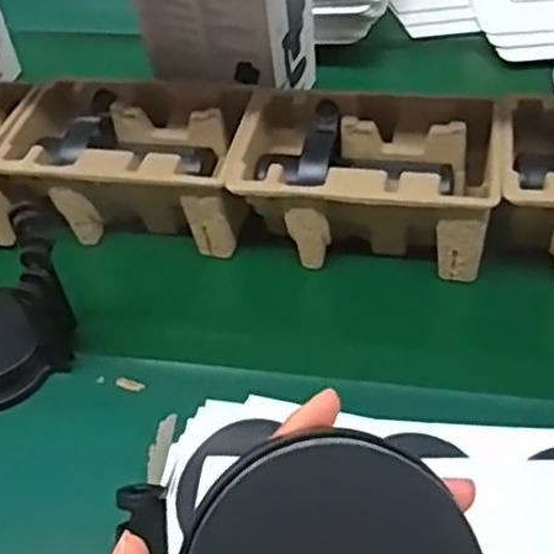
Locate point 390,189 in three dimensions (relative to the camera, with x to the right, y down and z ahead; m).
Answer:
(0.092, -0.072, 0.614)

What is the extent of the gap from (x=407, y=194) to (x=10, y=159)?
35.6 centimetres

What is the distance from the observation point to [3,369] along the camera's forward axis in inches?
24.75

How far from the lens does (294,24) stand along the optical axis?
0.807m

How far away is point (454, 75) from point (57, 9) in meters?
0.648

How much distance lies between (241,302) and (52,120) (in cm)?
25.8

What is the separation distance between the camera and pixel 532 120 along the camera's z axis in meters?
0.661

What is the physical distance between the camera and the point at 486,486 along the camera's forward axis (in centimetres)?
47.1

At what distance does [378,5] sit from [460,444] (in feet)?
1.901

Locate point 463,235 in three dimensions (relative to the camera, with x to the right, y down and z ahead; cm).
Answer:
(15.4, -3.5, 62.3)

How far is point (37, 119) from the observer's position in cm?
74.2

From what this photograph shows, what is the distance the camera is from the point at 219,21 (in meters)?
0.759

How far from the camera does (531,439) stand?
19.25 inches

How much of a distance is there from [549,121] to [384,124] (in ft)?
0.478

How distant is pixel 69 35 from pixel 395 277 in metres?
0.714

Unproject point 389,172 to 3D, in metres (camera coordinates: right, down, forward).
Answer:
(0.094, -0.088, 0.629)

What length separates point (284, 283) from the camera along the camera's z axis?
2.334 feet

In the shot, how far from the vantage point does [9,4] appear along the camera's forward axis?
1179 mm
